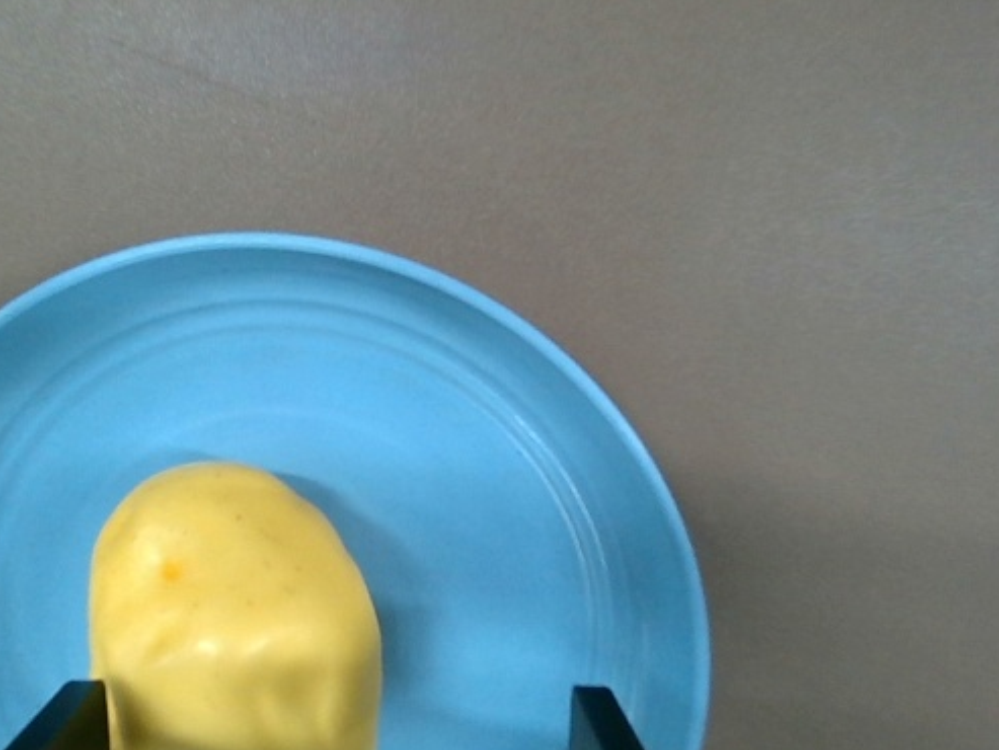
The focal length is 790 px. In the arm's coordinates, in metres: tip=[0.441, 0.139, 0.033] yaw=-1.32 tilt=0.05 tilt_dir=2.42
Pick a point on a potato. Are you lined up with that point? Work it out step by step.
Potato: pixel (238, 684)
Spot straight below the gripper: (346, 704)
Offset right in the picture ≈ -0.019 m
Offset up in the picture ≈ 0.011 m
Picture right, in the arm's axes = (cos(yaw), sin(yaw)) = (cos(-1.32), sin(-1.32)) = (0.248, -0.969)
Picture up, in the arm's axes = (-sin(yaw), cos(yaw)) = (0.969, 0.248)
Move = offset right · picture right + offset up · picture up = -0.019 · (0.248, -0.969) + 0.011 · (0.969, 0.248) = (0.006, 0.021) m
Goal = tip + move = (0.441, 0.139) + (0.006, 0.021) = (0.447, 0.160) m
Distance to move = √(0.006² + 0.021²) = 0.022 m
Lined up (within 0.02 m)? 0.022 ≥ 0.02, so no
